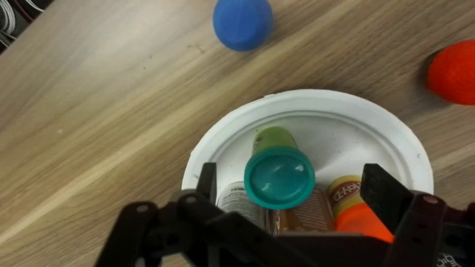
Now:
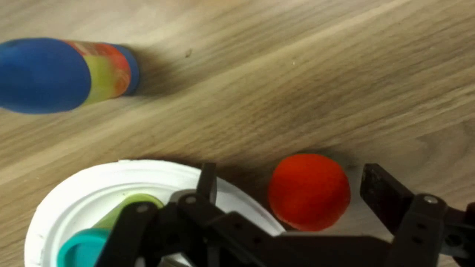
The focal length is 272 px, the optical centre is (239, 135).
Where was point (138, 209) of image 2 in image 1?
on the gripper
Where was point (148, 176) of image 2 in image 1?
[290, 105]
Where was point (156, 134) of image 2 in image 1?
[282, 71]
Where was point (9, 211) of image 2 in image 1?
[155, 167]
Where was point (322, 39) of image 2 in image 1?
out of view
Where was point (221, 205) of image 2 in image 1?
[354, 116]
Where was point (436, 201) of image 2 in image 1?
on the gripper
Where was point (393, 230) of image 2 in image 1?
on the gripper
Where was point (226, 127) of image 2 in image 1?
[344, 52]
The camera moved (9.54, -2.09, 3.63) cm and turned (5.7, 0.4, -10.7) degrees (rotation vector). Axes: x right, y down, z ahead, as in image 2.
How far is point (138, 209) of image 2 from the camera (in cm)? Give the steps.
Match in image 1: it moves with the camera, so can't triangulate
Estimated depth ≈ 10.5 cm
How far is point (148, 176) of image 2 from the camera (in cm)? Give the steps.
Match in image 1: (290, 105)
Lens distortion: small
Corrected for the turn = (290, 105) rotated by (-5.7, -0.4, 10.7) degrees = (290, 142)
Disparity in x = 290 − 148 = 142 px
Pixels from centre = 290 − 239 = 51 px
Depth = (focal length × move right − pixels from centre × move ahead) ÷ disparity = (272 × 9.54 − 51 × 3.63) ÷ 142 = (2594.88 − 185.13) ÷ 142 = 2409.75 ÷ 142 = 17.0 cm
